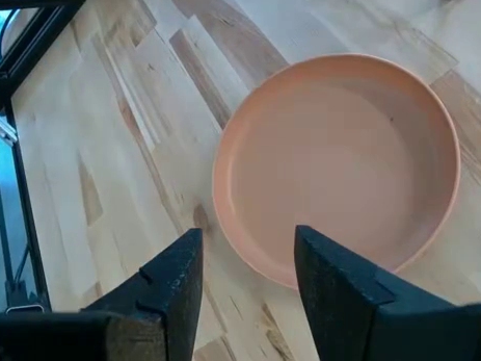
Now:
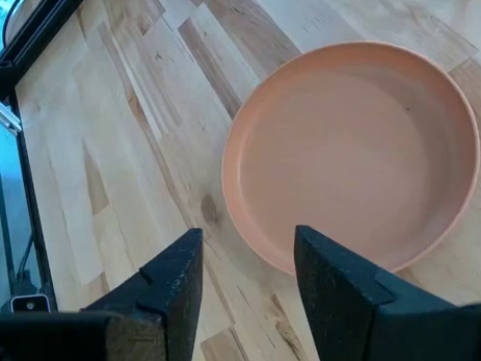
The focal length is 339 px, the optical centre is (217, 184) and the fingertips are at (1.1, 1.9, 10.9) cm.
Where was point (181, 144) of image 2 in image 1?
[173, 153]
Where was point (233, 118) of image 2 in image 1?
[223, 127]
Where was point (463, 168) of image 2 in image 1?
[445, 177]
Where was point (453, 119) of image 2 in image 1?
[434, 129]
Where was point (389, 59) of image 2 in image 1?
[373, 71]
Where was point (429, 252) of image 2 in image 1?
[415, 260]
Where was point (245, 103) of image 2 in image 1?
[235, 113]
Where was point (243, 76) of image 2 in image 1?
[233, 86]
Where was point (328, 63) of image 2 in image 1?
[315, 75]
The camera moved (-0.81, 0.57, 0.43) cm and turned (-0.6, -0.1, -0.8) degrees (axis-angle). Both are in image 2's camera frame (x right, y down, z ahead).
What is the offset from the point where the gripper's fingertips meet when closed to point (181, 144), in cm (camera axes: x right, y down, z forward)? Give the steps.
In image 1: (173, 153)
Lens distortion: small
Without the rotation = (173, 153) rotated by (0.6, 0.1, 0.8) degrees = (174, 149)
Parallax in x = 174 - 181 = -7 px, too small to triangulate
Depth: about 36.5 cm
Right of the camera = (x - centre x) * depth / focal length = (181 - 217) * 36.5 / 339 = -3.9 cm
Down from the camera = (y - centre y) * depth / focal length = (144 - 184) * 36.5 / 339 = -4.3 cm
From the fingertips = (right, down, depth) - fingertips = (-3.9, -4.3, 36.5) - (1.1, 1.9, 10.9) = (-5.0, -6.2, 25.6) cm
Between the fingers? no
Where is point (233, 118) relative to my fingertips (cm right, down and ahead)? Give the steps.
In image 1: (223, 127)
Lens distortion: small
Without the rotation = (223, 127) rotated by (0.6, 0.1, 0.8) degrees = (224, 123)
Parallax in x = 224 - 233 = -9 px, too small to triangulate
Depth: about 33.5 cm
Right of the camera = (x - centre x) * depth / focal length = (233 - 217) * 33.5 / 339 = 1.6 cm
Down from the camera = (y - centre y) * depth / focal length = (118 - 184) * 33.5 / 339 = -6.5 cm
From the fingertips = (right, down, depth) - fingertips = (1.6, -6.5, 33.5) - (1.1, 1.9, 10.9) = (0.5, -8.4, 22.6) cm
Between the fingers? no
